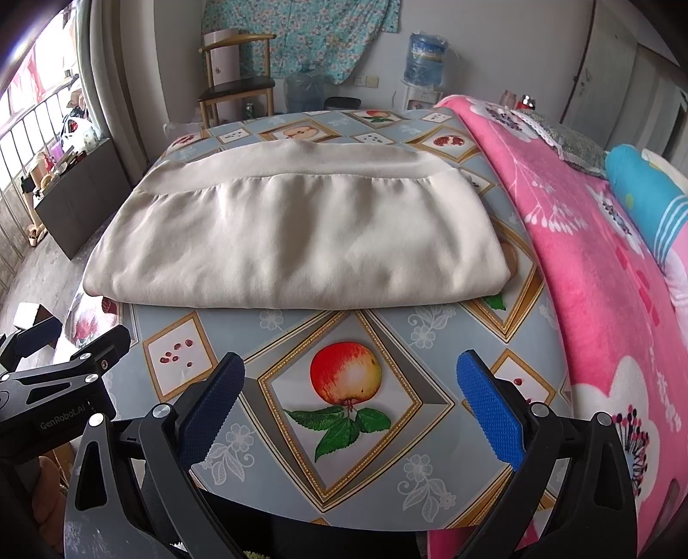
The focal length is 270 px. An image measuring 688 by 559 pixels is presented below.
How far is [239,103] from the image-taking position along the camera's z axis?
1.410m

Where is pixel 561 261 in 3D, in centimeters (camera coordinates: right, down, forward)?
(27.7, -2.7, 26.7)

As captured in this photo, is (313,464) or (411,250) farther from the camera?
(411,250)

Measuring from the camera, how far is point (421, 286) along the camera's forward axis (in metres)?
0.225

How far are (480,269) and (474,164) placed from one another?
24.9 centimetres

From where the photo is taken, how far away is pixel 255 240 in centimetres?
23.3

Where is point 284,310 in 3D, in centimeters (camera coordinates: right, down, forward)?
(-5.9, 2.5, 23.1)

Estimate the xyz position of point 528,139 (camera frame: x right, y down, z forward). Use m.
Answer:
(0.473, -0.381, 0.511)

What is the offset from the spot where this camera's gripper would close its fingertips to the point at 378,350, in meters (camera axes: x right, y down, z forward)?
(0.021, 0.020, 0.086)

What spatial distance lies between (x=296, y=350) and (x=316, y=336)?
2.1cm

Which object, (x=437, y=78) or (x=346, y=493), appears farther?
(x=437, y=78)

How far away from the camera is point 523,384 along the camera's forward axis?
0.605 ft

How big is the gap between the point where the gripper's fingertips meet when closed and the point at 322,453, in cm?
9.5

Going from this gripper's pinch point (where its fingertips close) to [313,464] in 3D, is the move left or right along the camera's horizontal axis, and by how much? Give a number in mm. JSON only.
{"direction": "left", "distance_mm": 28}

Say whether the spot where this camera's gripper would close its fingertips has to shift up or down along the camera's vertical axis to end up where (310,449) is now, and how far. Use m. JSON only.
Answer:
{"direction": "down", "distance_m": 0.084}

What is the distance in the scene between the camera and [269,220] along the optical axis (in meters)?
0.242

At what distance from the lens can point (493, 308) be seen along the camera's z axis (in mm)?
232

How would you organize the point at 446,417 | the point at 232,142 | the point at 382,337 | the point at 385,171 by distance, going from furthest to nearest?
the point at 232,142 > the point at 385,171 > the point at 382,337 > the point at 446,417

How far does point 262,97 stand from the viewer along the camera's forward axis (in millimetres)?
1463

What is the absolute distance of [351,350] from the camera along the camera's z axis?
0.701 feet

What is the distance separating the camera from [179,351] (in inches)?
7.73

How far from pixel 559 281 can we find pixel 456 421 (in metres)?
0.225

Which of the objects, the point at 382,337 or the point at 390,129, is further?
the point at 390,129

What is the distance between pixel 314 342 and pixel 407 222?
0.149 meters

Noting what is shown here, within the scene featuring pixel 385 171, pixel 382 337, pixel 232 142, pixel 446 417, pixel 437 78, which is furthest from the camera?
pixel 437 78

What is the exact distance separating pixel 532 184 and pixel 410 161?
0.748 feet

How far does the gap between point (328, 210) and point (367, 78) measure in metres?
1.831
